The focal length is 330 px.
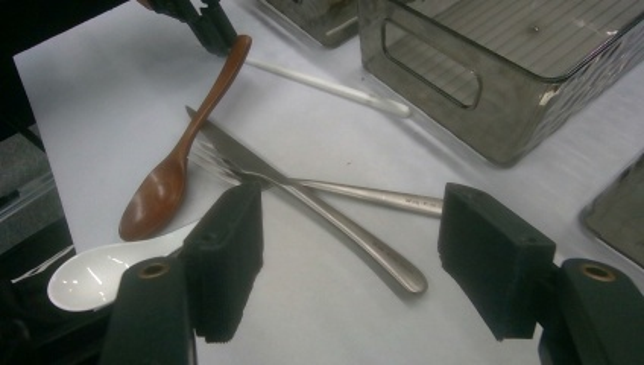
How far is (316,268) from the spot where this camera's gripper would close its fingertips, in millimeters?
103

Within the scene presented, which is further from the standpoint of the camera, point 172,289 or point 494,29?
point 494,29

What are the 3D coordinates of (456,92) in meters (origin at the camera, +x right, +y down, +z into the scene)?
(0.104, -0.070, 0.254)

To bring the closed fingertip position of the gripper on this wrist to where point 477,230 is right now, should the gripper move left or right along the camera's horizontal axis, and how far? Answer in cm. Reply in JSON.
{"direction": "right", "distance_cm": 3.0}

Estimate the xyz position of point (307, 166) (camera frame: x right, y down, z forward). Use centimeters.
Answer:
(-1.0, -1.2, 24.4)

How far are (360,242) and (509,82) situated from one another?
0.118m

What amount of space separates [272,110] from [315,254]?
0.134 m

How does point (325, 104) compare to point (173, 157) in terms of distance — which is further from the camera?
point (325, 104)

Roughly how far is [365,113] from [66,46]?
1.230 ft

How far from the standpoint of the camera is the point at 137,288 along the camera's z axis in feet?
0.203

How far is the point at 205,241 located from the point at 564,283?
0.238 ft

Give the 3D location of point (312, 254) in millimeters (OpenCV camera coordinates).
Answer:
(-6, 45, 209)

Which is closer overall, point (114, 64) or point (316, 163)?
point (316, 163)

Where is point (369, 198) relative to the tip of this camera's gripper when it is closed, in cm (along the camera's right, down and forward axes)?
(2.3, 0.4, 10.7)

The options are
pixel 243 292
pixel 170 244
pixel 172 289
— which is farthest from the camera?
pixel 170 244

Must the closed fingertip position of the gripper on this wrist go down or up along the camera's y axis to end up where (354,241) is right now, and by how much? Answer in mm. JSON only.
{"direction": "down", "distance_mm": 29}

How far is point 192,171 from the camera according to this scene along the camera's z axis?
260 mm

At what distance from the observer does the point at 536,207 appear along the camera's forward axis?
20.0 centimetres

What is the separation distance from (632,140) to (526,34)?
0.388 feet

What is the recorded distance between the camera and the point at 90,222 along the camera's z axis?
0.252 m

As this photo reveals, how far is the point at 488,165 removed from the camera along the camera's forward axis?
0.220 metres

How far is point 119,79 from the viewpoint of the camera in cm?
33.9

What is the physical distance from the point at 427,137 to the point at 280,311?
155 mm

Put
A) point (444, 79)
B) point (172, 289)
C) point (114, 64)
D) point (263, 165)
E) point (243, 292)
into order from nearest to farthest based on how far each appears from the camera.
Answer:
1. point (172, 289)
2. point (243, 292)
3. point (263, 165)
4. point (444, 79)
5. point (114, 64)

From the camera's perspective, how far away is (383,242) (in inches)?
7.98

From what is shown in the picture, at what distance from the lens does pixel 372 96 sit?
0.880 feet

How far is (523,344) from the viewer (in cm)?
16.6
